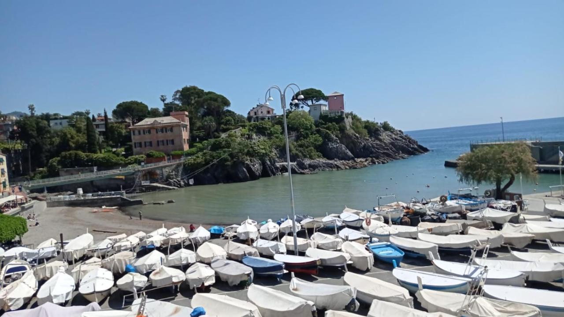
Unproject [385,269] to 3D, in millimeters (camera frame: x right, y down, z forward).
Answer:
(4512, 4828, 15289)

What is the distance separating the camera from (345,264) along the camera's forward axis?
48.2 ft

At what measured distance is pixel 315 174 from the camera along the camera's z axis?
228 ft

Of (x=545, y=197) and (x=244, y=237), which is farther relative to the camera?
(x=545, y=197)

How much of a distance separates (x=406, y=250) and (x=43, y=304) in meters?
14.5

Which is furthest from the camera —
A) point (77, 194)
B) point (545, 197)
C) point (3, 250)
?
point (77, 194)

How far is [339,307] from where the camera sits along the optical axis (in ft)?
35.4

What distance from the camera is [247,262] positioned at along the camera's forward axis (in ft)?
50.8

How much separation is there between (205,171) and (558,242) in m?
54.5

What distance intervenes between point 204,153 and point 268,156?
501 inches

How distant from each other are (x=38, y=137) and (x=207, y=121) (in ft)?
106

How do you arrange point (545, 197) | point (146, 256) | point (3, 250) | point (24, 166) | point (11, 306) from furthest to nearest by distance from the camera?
point (24, 166)
point (545, 197)
point (3, 250)
point (146, 256)
point (11, 306)

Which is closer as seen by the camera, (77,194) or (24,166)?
(77,194)

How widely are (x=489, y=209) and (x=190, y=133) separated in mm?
67624

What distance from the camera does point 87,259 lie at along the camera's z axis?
2017cm

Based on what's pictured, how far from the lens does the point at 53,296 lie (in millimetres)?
12734

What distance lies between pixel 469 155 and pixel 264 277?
2328 cm

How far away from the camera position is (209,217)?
1372 inches

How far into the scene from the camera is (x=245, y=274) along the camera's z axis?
14.1m

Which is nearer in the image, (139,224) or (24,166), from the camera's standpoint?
(139,224)

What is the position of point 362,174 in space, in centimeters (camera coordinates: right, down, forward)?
(1488, 302, 6506)

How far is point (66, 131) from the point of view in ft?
226

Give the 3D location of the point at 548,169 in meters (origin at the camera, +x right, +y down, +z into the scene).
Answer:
(39.05, 1.68, 51.47)
